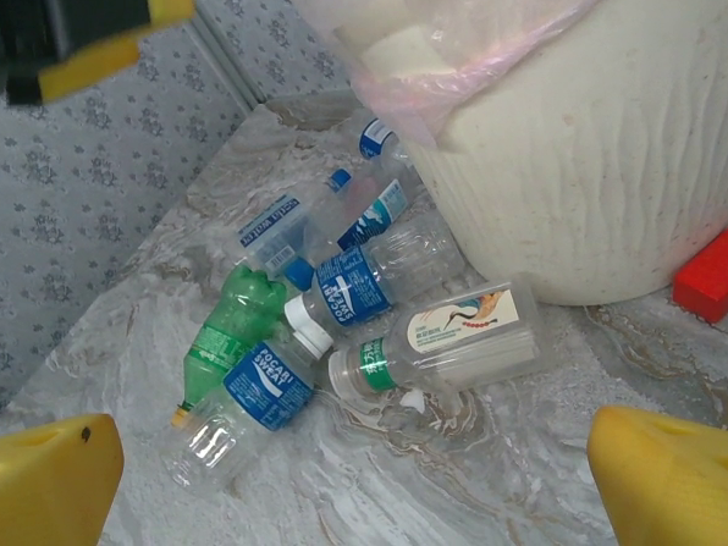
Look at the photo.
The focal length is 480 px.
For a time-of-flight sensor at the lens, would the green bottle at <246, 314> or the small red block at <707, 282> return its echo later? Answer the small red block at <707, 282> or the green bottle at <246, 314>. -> The green bottle.
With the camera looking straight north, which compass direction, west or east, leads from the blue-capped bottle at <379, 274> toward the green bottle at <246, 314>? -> West.
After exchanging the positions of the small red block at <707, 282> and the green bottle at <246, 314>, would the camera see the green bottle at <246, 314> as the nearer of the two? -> Yes.
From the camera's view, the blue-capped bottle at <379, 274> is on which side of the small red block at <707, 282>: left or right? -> Left.
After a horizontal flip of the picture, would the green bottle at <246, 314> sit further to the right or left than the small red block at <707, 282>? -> Right.
